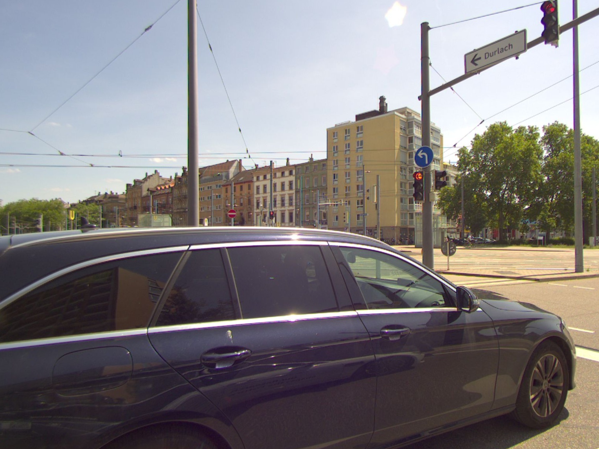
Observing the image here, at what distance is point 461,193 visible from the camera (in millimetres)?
65445

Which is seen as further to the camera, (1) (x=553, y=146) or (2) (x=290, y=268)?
(1) (x=553, y=146)

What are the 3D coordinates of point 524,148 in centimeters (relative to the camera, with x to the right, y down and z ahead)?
(3400, -1099, 5797)

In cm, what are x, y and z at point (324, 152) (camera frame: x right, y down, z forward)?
(521, -1401, 7885)

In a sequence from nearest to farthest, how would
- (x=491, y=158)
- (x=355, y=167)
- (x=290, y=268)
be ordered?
(x=290, y=268) < (x=491, y=158) < (x=355, y=167)

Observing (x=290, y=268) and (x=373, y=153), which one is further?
(x=373, y=153)

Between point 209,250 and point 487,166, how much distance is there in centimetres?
6953

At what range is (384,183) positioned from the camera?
69.2 m

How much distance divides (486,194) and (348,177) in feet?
88.4

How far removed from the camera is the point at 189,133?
9.27 m

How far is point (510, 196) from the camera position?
65.3 m

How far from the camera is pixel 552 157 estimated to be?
60.4 metres

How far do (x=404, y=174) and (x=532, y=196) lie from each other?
21171mm

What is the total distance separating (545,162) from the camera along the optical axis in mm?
61019

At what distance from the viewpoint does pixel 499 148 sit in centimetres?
5764

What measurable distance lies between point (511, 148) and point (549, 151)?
1443 cm

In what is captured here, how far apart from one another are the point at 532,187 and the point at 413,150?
6006 cm

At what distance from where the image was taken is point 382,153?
228ft

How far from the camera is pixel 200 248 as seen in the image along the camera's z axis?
1.94 m

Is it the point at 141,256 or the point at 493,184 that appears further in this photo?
the point at 493,184

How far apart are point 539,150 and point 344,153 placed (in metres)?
35.4

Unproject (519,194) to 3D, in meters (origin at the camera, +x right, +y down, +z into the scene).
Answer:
(41.08, -5.28, 71.42)

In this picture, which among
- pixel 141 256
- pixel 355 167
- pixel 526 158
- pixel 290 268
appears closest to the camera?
pixel 141 256
